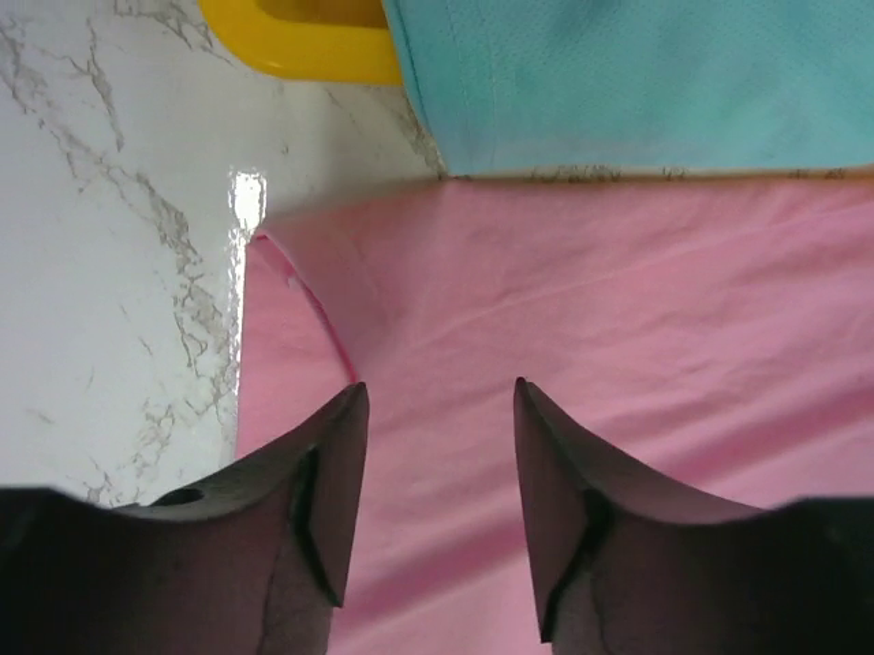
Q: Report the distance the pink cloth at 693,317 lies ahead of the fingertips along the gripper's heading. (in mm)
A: about 75 mm
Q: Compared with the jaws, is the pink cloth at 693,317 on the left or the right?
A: right
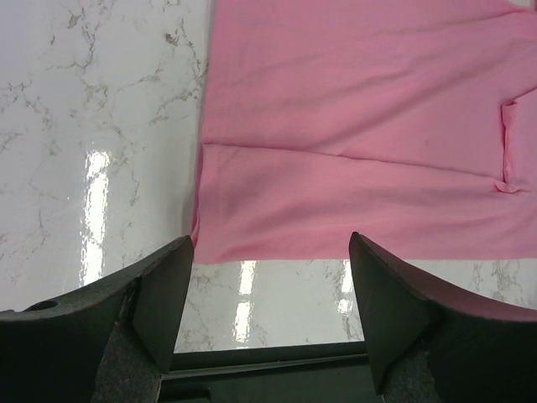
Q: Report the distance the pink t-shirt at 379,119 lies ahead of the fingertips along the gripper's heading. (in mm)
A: about 215 mm
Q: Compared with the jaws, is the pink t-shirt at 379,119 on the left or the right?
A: right
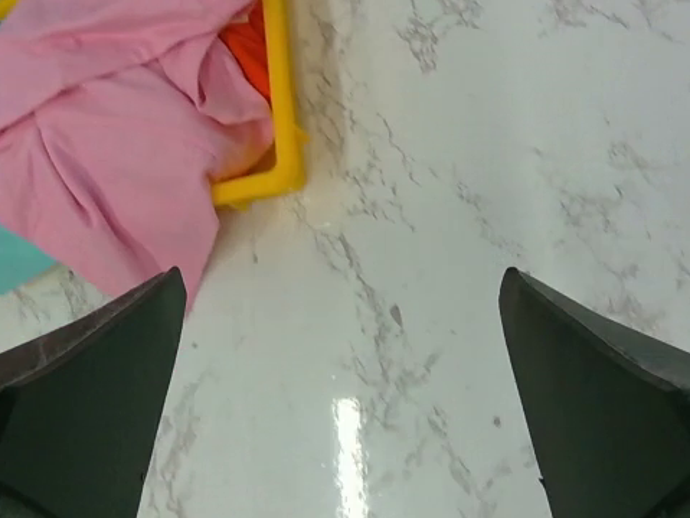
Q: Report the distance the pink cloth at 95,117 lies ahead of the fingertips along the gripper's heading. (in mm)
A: about 231 mm
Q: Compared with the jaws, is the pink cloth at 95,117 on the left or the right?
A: left
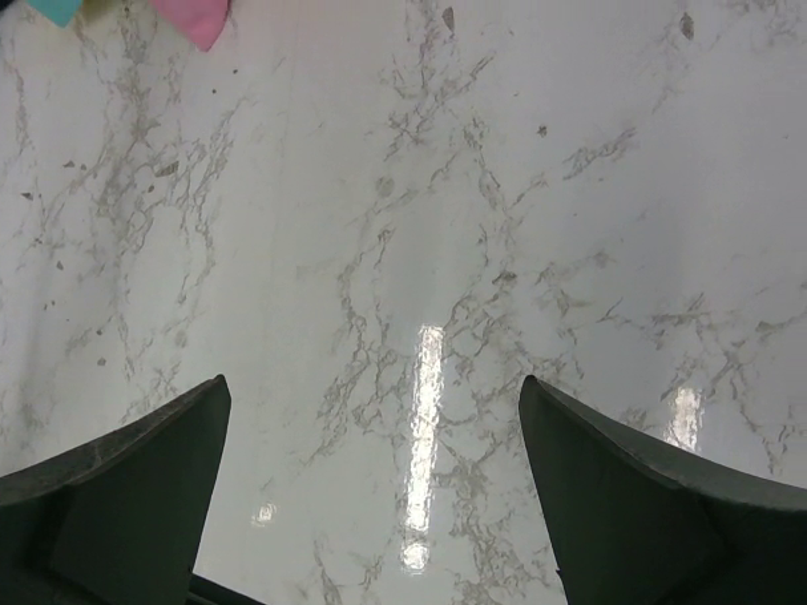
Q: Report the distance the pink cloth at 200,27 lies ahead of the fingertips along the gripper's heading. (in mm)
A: about 335 mm
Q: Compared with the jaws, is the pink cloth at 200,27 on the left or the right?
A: left
